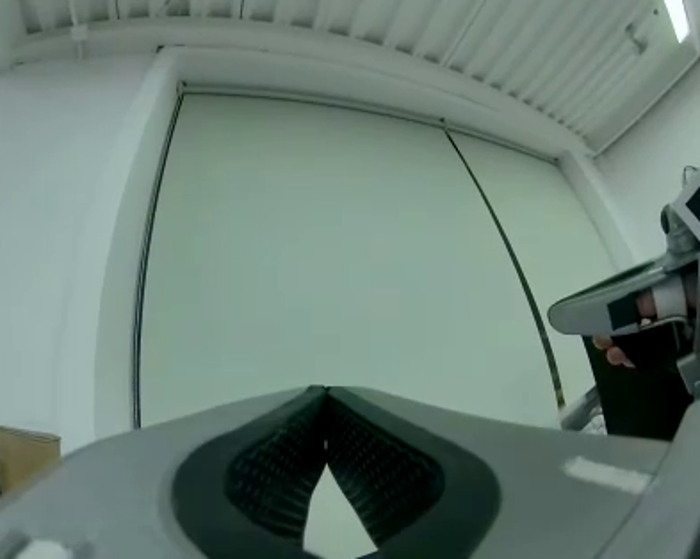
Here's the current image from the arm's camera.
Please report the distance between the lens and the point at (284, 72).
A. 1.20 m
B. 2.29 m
A
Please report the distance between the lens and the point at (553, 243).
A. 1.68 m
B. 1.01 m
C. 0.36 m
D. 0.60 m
A
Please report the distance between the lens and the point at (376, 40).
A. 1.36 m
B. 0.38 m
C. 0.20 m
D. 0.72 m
A
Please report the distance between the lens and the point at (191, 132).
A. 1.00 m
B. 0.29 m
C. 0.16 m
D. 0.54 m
A
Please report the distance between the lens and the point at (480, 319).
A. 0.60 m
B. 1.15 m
B
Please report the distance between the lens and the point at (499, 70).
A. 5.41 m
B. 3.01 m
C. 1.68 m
C
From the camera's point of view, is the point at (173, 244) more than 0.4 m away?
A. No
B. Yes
B
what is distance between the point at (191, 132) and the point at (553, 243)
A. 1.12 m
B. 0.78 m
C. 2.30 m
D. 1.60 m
C
